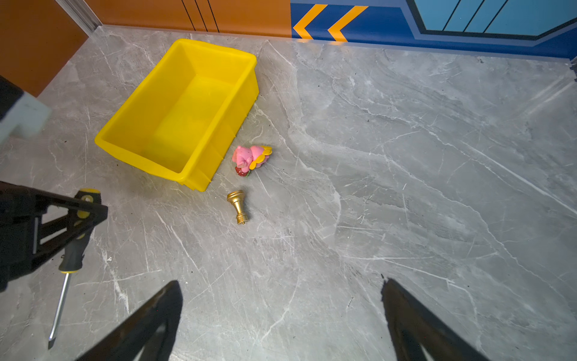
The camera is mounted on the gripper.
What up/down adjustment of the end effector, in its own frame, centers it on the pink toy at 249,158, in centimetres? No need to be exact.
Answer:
Down 4 centimetres.
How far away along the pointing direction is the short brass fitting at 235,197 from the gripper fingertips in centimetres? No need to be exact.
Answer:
Approx. 20 centimetres.
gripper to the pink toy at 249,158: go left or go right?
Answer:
Left.
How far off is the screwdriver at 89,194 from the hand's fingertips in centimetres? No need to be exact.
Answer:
Approx. 25 centimetres.
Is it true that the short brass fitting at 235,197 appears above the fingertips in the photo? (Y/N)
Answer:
Y.
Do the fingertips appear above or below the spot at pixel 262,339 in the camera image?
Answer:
Above.
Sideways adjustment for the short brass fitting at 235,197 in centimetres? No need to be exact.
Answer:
Left 7 centimetres.
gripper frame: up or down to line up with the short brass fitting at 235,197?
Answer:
Down.
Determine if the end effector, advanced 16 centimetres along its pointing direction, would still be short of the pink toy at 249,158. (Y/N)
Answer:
Y.
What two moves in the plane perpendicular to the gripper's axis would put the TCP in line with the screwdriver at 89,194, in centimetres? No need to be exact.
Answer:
Left 21 centimetres, down 3 centimetres.
